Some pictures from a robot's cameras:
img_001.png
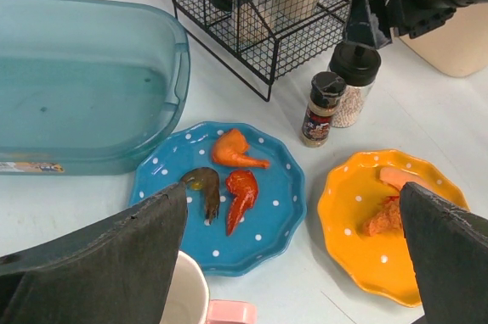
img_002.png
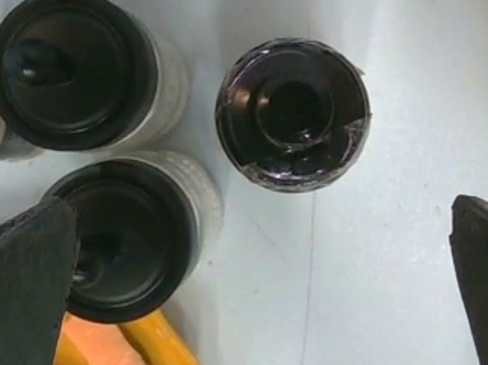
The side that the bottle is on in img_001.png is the right.
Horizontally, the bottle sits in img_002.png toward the left.
